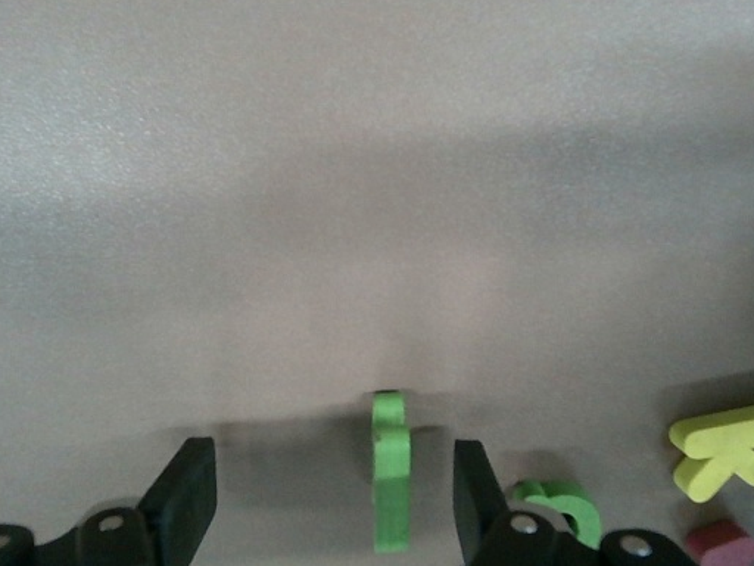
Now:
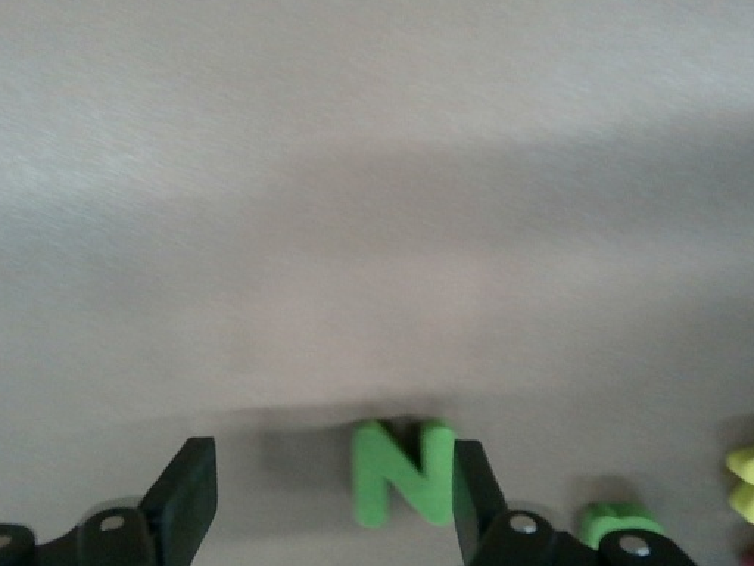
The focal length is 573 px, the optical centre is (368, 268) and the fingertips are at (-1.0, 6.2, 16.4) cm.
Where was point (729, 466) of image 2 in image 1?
[671, 439]
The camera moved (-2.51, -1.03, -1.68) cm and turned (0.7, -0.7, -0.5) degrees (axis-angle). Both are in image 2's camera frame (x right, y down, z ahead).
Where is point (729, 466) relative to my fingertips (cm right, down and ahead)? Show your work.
In image 1: (671, 439)
Lens distortion: small
Without the rotation = (671, 439) rotated by (-0.7, 0.7, 0.5) degrees = (680, 451)
Disparity in x = 680 - 729 = -49 px
Pixels from centre = 680 - 368 = 312 px
Depth = (focal length * move right - pixels from centre * move ahead) / disparity = (573 * (-2.51) - 312 * (-1.68)) / (-49) = (-1438.23 - (-524.16)) / (-49) = -914.07 / (-49) = 18.7 cm
Right of the camera = (x - centre x) * depth / focal length = (729 - 368) * 18.7 / 573 = 11.8 cm
Down from the camera = (y - centre y) * depth / focal length = (466 - 268) * 18.7 / 573 = 6.5 cm
From the fingertips = (right, down, depth) - fingertips = (11.8, 6.5, 18.7) - (-1.0, 6.2, 16.4) = (12.8, 0.3, 2.3) cm
Would closing now pinch that exact spot? no
